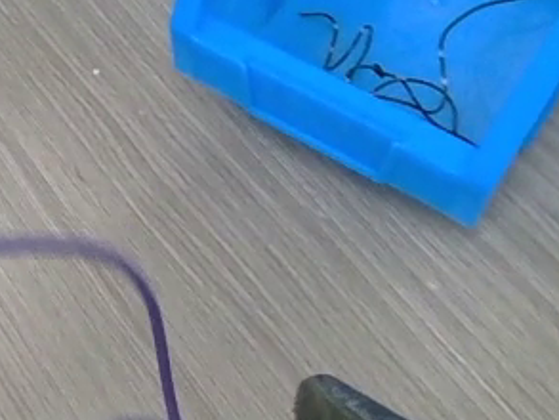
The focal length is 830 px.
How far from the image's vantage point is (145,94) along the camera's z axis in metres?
0.421

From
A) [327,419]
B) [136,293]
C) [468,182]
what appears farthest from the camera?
[136,293]

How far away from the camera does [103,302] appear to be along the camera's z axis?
36.8cm

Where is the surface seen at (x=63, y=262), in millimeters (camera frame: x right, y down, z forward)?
(-101, 24, 377)

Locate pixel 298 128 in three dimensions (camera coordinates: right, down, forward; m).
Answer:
(0.006, -0.035, 0.378)

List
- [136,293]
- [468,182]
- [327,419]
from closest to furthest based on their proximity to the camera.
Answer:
[327,419]
[468,182]
[136,293]

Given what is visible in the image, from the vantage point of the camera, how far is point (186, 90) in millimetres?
423

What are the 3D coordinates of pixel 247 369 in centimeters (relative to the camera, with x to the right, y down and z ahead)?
(-1.4, 6.8, 35.7)

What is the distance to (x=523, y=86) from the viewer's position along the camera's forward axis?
31.7 centimetres

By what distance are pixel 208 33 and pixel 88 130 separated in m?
0.084

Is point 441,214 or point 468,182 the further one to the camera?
point 441,214

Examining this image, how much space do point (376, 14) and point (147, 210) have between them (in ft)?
0.499

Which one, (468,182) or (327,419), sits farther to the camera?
(468,182)

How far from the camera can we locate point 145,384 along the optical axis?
0.351 m

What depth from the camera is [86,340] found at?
1.178 ft

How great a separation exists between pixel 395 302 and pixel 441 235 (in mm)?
38

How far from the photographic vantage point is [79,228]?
0.385 m

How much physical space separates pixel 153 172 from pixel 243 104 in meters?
0.054

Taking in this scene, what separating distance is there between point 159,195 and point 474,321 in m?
0.149

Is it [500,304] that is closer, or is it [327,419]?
[327,419]

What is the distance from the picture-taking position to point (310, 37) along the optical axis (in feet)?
1.422

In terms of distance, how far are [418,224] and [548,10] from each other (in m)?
0.129

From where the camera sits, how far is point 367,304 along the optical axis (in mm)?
373
